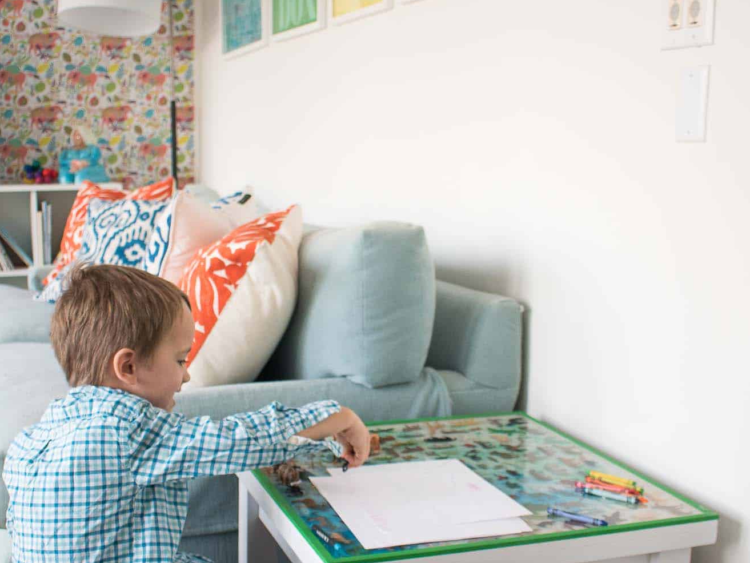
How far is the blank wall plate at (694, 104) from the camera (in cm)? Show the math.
Edges: (693, 67), (690, 143)
Physical size ≈ 11.2 cm
Size in pixels = √((693 − 690)² + (143 − 67)²) = 76 px
Focal length ≈ 970 px
Depth = focal length × physical size / size in pixels = 970 × 11.2 / 76 = 142.9 cm
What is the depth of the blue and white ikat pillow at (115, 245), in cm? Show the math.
Edges: (39, 296), (173, 199)
Physical size ≈ 45.0 cm
Size in pixels = √((173 − 39)² + (296 − 199)²) = 165 px
Depth = focal length × physical size / size in pixels = 970 × 45.0 / 165 = 264.5 cm
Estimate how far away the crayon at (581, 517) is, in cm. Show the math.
Edges: (547, 509), (607, 526)
Physical size ≈ 8.6 cm
Size in pixels = √((607 − 547)² + (526 − 509)²) = 62 px
Depth = focal length × physical size / size in pixels = 970 × 8.6 / 62 = 134.5 cm
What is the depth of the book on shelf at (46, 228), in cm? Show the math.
Edges: (46, 201), (46, 264)
Physical size ≈ 26.2 cm
Size in pixels = 264 − 201 = 63 px
Depth = focal length × physical size / size in pixels = 970 × 26.2 / 63 = 403.4 cm
